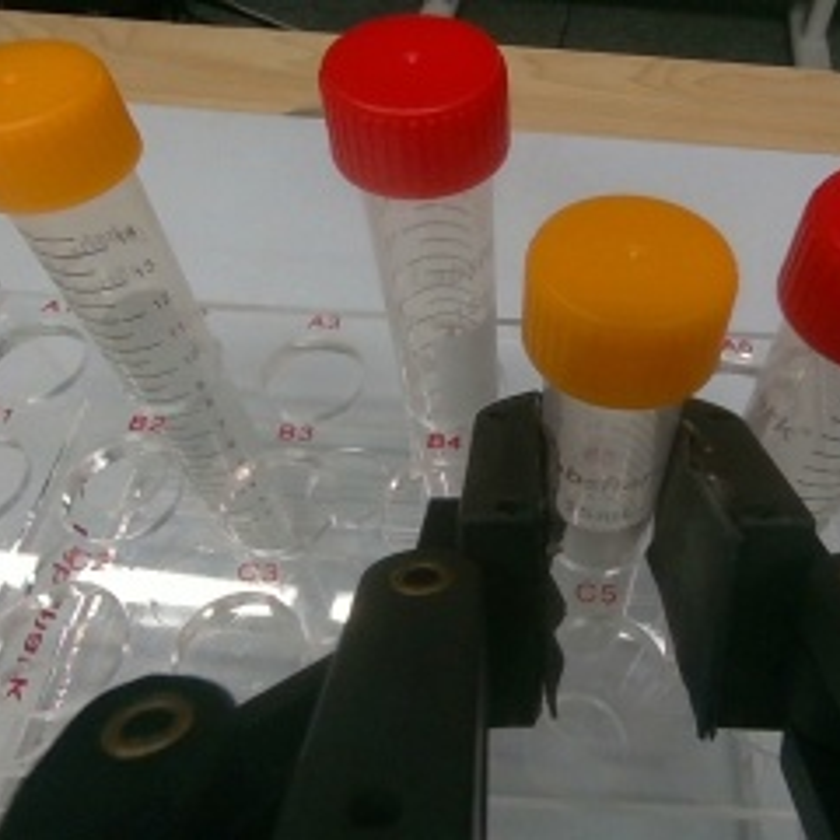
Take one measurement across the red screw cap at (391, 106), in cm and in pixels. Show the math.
Real span ~ 2.0 cm
Edge pixels: (323, 106), (505, 106)
Span in the image = 505 - 323 = 182 px
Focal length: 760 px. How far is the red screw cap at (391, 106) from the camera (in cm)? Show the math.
Distance from the camera = focal length * real span / span in the image = 760 * 2.0 / 182 = 8.4 cm
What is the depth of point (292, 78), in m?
0.340
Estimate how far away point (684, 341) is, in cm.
5.8
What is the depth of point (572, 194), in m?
0.268
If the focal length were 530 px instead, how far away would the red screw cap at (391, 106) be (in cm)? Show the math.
Distance from the camera = focal length * real span / span in the image = 530 * 2.0 / 182 = 5.8 cm
